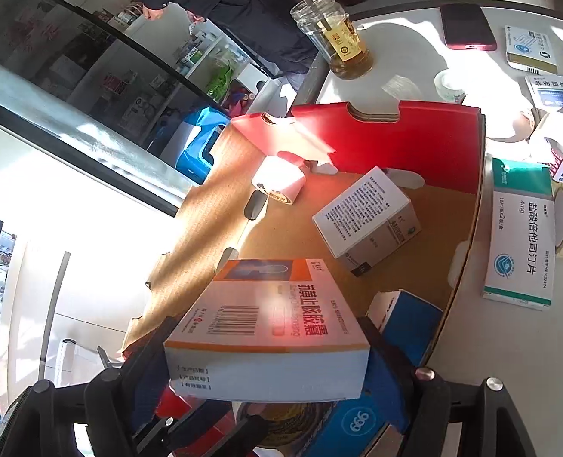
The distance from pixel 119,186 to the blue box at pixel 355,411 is 888 mm.
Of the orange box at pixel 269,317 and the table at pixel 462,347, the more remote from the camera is the table.
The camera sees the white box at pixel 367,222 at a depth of 169 mm.
